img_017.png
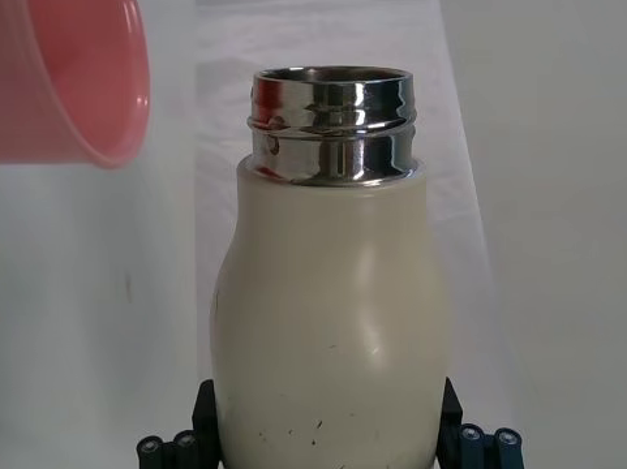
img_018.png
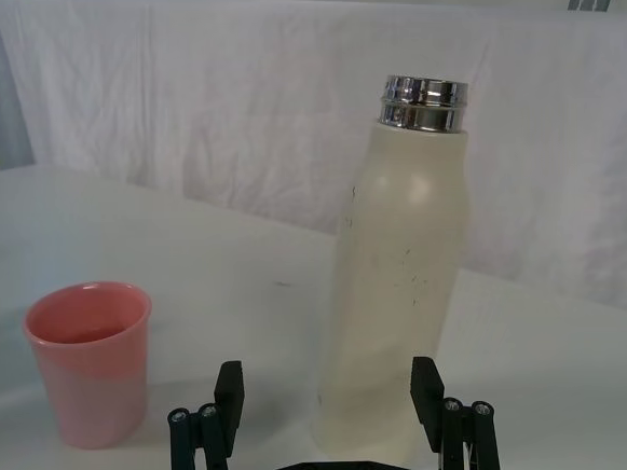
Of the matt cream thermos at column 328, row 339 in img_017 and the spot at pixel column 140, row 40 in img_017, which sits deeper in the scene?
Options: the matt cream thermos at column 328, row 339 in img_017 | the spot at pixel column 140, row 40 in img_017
the spot at pixel column 140, row 40 in img_017
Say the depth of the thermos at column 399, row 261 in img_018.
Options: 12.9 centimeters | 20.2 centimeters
20.2 centimeters
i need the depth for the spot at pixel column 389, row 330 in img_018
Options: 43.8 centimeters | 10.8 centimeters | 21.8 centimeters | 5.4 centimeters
21.8 centimeters
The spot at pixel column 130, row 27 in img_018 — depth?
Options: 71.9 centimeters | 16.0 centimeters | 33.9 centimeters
71.9 centimeters
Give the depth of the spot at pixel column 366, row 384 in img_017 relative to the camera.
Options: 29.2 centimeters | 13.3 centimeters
13.3 centimeters
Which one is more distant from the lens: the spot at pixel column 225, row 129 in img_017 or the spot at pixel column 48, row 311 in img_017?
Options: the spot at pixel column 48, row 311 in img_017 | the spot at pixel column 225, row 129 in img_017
the spot at pixel column 225, row 129 in img_017
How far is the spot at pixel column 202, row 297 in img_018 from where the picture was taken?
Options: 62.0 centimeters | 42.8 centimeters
42.8 centimeters
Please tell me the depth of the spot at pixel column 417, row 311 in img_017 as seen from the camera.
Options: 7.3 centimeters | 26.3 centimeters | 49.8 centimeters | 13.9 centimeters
13.9 centimeters
